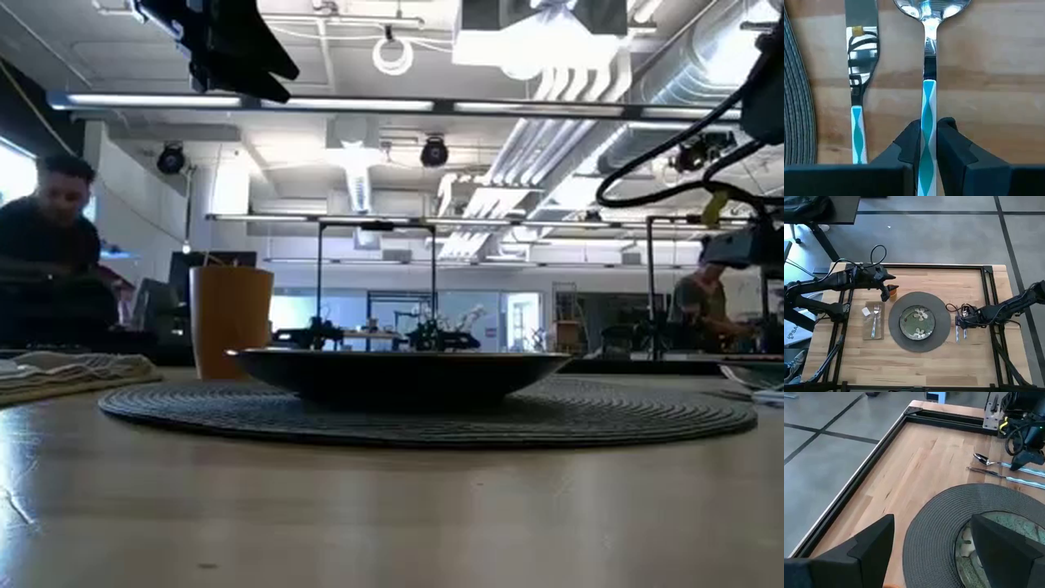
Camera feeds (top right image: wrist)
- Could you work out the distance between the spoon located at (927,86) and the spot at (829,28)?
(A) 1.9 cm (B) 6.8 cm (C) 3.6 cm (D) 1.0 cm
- B
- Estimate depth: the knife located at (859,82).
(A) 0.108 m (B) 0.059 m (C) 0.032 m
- A
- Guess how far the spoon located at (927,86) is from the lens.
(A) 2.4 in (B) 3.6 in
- B
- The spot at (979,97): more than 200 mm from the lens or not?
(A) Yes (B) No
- B
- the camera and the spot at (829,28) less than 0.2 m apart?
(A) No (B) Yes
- B
